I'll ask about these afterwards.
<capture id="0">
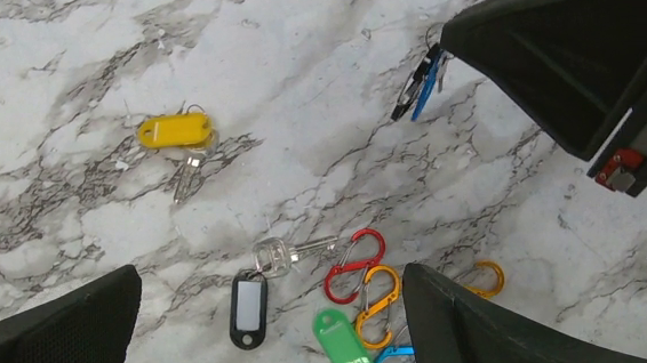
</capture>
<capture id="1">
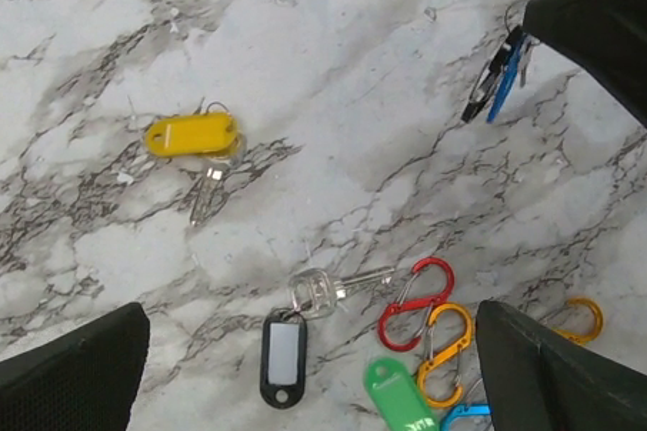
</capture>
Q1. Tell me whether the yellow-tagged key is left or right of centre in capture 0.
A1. Left.

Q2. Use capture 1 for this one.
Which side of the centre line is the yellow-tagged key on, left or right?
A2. Left.

